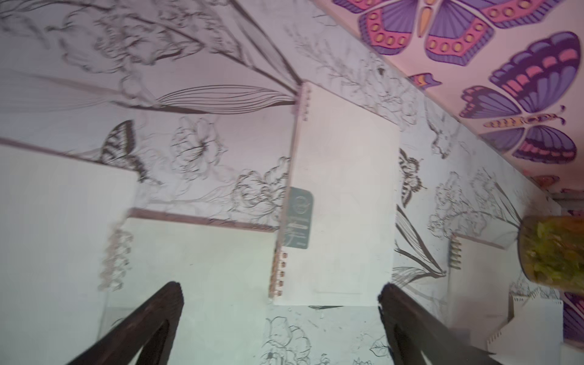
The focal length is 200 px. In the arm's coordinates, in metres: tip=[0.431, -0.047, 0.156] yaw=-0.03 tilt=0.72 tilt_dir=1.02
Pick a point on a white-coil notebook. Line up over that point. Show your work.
White-coil notebook: pixel (345, 146)
Spot straight below the gripper: (230, 246)
Error right in the image ≈ 0.154 m
Error up in the image ≈ 0.119 m
Image right, in the arm's axes = (cos(yaw), sin(yaw)) = (cos(-0.03), sin(-0.03)) = (1.000, -0.030)
Image up, in the arm's axes = (-sin(yaw), cos(yaw)) = (0.030, 1.000)
Move = error right · image right + error up · image up = 0.154 · (1.000, -0.030) + 0.119 · (0.030, 1.000) = (0.158, 0.114) m
New position = tip + move = (0.431, -0.047) + (0.158, 0.114) = (0.589, 0.067) m
Distance to move = √(0.158² + 0.114²) = 0.195 m
Already lined up (within 0.02 m)? 0.195 ≥ 0.02, so no
